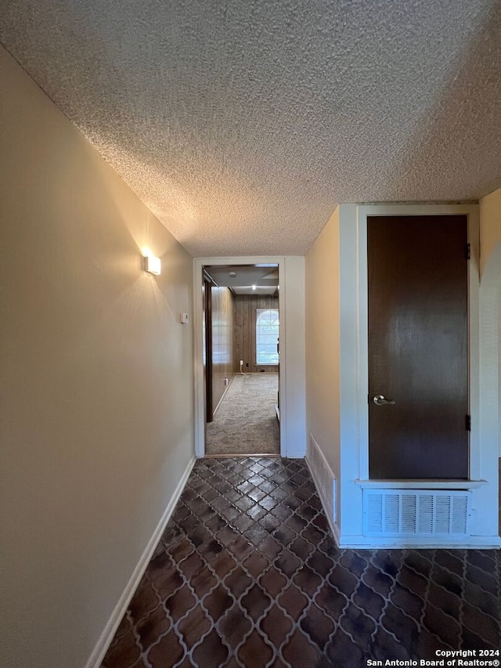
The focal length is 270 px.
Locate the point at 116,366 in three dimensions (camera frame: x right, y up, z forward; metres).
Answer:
(-0.67, -0.16, 1.33)

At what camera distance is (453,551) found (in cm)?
171

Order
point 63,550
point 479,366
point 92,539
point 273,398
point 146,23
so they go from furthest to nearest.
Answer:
point 273,398 → point 479,366 → point 92,539 → point 63,550 → point 146,23

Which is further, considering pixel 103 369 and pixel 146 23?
pixel 103 369

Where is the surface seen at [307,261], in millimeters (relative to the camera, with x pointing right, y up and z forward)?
(620, 786, 2896)

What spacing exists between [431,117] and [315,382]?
2.02 m

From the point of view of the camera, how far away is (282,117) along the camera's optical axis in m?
0.98

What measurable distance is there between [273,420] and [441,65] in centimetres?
409

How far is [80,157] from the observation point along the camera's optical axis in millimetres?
1071

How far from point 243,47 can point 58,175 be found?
74 cm

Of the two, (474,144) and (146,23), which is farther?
(474,144)

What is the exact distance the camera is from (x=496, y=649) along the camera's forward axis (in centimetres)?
118

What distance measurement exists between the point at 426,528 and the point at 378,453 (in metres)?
0.58

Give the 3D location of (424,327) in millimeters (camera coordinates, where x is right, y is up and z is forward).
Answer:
(1141, 41, 1737)

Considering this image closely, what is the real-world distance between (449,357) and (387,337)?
42cm

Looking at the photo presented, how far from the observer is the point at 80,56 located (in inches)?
30.1

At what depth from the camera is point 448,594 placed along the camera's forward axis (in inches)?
56.2

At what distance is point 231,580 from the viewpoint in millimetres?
1508

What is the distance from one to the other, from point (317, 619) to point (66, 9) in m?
2.42

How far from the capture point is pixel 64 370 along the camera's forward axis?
98cm

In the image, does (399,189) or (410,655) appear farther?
(399,189)

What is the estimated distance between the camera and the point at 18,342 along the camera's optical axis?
0.79 m

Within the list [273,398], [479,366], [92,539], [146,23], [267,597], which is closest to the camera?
[146,23]
